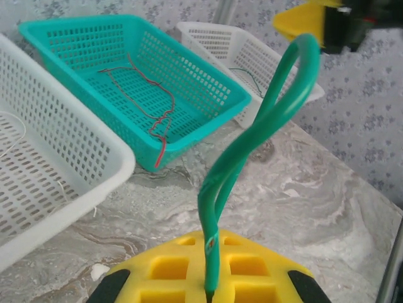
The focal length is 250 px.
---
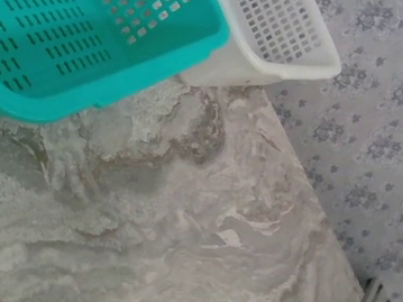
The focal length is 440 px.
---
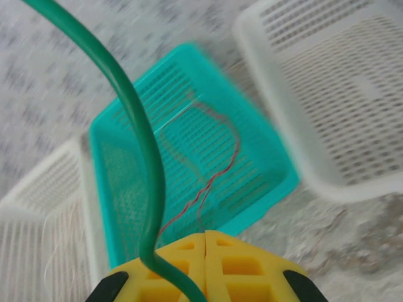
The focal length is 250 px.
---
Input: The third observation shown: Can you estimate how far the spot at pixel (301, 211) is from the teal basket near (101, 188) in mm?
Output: 294 mm.
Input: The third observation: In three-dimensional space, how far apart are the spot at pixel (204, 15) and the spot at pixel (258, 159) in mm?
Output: 284 mm.
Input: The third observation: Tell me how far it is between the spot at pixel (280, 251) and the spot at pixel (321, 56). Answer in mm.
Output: 320 mm.
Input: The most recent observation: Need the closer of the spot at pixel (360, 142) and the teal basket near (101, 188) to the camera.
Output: The spot at pixel (360, 142).
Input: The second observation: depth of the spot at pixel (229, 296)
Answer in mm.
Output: 424 mm.
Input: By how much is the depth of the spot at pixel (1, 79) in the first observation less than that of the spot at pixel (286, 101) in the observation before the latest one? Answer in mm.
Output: 332 mm.
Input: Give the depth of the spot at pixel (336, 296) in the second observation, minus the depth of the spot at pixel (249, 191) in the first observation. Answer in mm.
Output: 118 mm.
